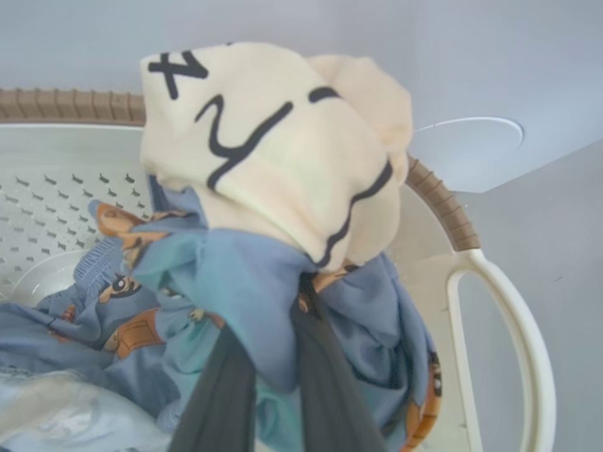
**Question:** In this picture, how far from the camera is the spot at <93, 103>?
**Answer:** 4.5 inches from the camera.

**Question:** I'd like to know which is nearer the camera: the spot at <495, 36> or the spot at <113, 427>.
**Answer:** That's the spot at <495, 36>.

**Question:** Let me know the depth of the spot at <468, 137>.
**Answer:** The spot at <468, 137> sits about 7.6 inches away.

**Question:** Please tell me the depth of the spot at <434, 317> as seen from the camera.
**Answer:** The camera is 6.6 inches from the spot at <434, 317>.

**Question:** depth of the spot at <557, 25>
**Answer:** Approximately 4.5 inches.

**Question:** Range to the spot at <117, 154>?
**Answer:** Looks like 5.2 inches.

